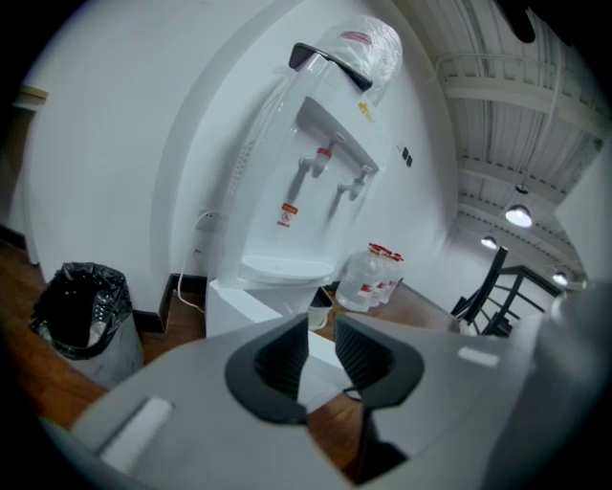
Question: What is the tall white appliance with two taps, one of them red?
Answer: It is a water dispenser.

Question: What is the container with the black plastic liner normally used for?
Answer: It is normally used for collecting trash.

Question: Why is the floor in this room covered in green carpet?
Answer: The floor isn't covered in green carpet; it has a brown, wood-look surface.

Question: Depth to the spot at (245,306), please. Use inches. Use a full sentence.
Answer: The camera is separated from the spot at (245,306) by 8.4 in.

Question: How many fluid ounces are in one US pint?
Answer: One US pint contains 16 US fluid ounces.

